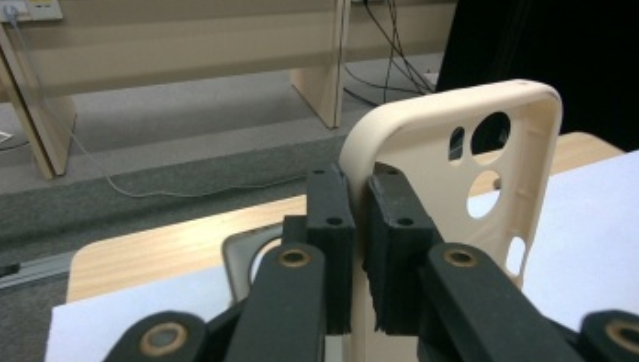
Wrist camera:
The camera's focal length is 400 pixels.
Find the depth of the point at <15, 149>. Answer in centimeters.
173.9 cm
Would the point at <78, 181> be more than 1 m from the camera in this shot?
Yes
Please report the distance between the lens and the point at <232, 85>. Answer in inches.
92.9 in
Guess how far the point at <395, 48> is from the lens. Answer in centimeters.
177.1 cm
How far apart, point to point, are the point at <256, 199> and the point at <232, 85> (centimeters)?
107.6 cm
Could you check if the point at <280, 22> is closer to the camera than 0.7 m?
No
